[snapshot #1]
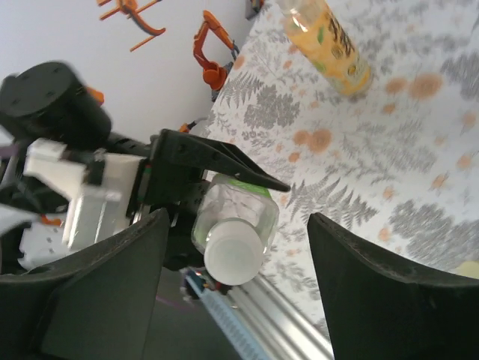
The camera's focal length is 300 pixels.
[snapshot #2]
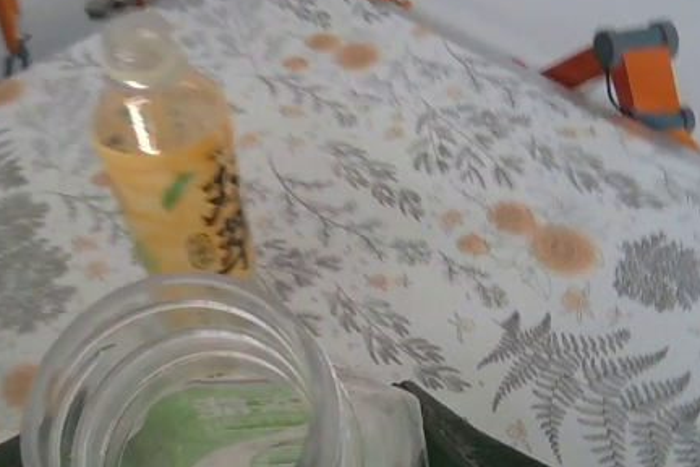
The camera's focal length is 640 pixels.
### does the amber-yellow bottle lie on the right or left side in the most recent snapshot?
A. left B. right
A.

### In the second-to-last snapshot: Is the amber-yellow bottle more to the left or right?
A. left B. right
B.

